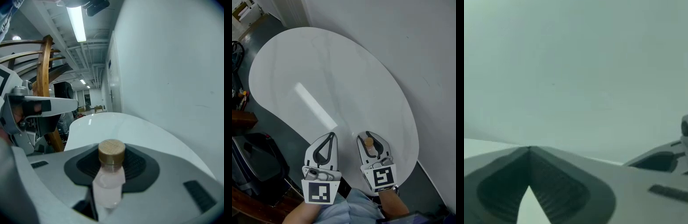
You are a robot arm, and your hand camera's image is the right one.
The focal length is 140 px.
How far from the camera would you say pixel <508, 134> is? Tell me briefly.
Looks like 48.7 cm.
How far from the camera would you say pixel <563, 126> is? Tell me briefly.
Looks like 46.1 cm.
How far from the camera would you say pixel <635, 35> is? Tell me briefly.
Looks like 37.8 cm.
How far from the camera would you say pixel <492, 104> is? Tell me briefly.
Looks like 46.1 cm.
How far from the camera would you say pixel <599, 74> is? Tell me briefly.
Looks like 41.3 cm.
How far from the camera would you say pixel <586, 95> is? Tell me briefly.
Looks like 43.0 cm.
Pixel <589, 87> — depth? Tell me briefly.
The camera is 42.4 cm from pixel <589, 87>.
